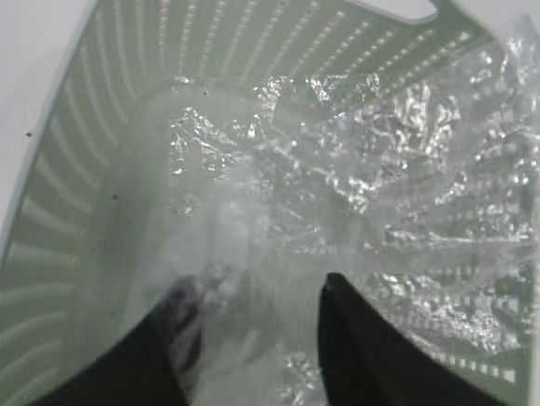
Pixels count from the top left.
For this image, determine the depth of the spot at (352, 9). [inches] 6.2 inches
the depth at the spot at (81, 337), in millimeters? 179 millimeters
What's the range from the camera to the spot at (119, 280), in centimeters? 18.8 centimeters
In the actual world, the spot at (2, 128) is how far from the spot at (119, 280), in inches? 3.1 inches
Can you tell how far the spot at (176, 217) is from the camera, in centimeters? 19.7 centimeters
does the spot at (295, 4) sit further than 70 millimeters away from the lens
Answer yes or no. yes
